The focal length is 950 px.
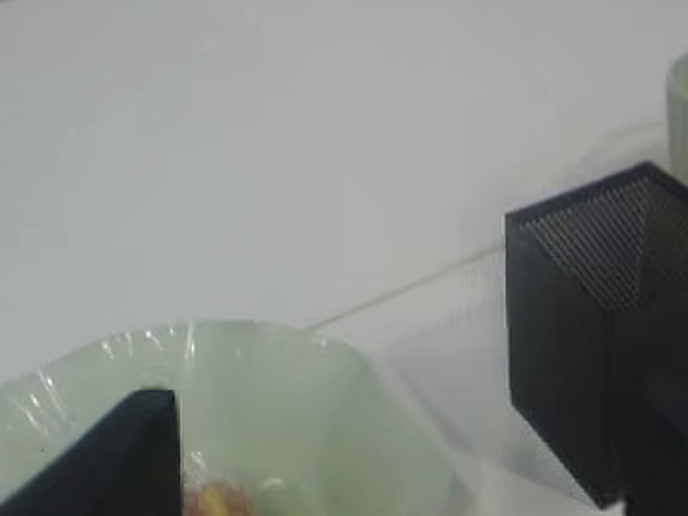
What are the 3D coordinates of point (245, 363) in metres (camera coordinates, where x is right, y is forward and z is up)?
(-0.043, 0.425, -0.046)

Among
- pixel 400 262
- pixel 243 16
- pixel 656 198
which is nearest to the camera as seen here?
pixel 656 198

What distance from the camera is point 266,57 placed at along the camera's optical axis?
0.750 m

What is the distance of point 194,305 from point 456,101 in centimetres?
24.6

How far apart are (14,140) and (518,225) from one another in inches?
17.81

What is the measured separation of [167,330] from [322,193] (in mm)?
191

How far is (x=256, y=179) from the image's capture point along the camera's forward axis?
617 millimetres

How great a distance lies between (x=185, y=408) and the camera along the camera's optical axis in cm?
43.0

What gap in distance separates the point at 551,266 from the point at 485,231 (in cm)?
19.4

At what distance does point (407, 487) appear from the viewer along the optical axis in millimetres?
360

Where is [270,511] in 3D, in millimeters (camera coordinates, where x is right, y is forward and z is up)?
(-31, 411, -106)

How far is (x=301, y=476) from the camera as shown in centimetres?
41.6

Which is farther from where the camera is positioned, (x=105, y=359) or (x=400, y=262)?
(x=400, y=262)

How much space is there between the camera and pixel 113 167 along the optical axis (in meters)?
0.652

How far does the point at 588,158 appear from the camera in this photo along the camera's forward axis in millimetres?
587

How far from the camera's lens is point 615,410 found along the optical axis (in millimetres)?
362

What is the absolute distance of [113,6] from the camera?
34.18 inches

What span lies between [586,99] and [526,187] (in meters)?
0.108

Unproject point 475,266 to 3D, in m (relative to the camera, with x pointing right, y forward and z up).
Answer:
(0.073, 0.526, -0.005)

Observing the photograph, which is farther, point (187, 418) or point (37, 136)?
point (37, 136)

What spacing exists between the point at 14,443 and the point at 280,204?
0.235m

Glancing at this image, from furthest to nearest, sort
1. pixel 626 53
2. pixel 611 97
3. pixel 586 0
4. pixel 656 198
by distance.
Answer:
pixel 586 0 > pixel 626 53 > pixel 611 97 > pixel 656 198

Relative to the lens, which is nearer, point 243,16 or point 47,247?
point 47,247
